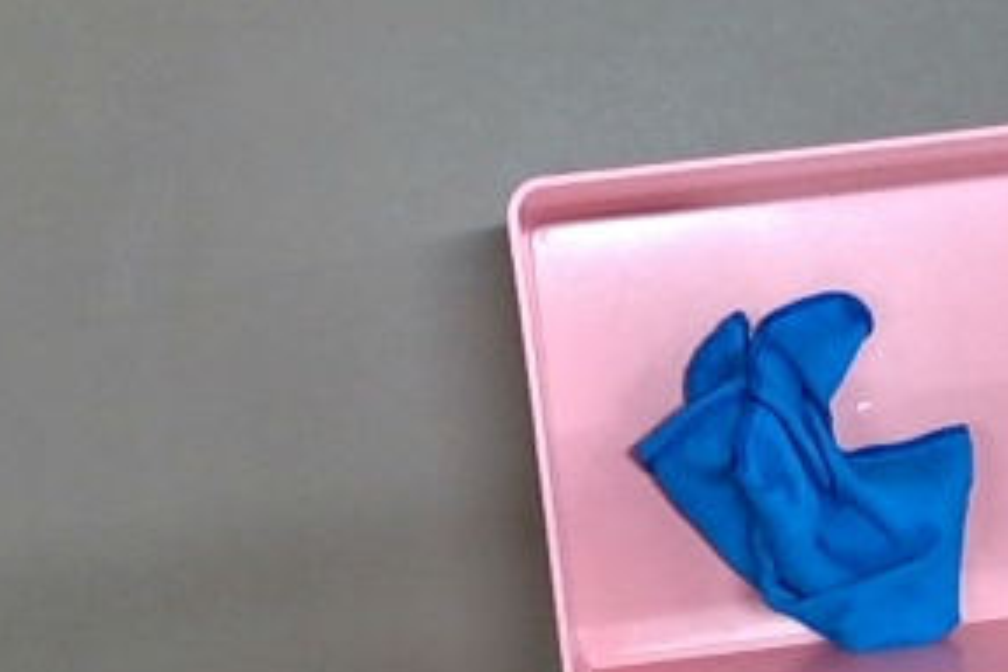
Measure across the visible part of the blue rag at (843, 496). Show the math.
Real size ≈ 17.5 cm
Endpoints: (713, 334), (950, 628)
Apparent size = √((950 − 713)² + (628 − 334)²) = 378 px
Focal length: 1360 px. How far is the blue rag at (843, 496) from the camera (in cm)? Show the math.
Depth = focal length × real size ÷ apparent size = 1360 × 17.5 ÷ 378 = 63.0 cm
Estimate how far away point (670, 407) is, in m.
0.637
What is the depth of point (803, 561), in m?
0.616
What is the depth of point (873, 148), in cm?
53.2
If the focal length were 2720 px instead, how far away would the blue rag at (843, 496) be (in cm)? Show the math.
Depth = focal length × real size ÷ apparent size = 2720 × 17.5 ÷ 378 = 125.9 cm
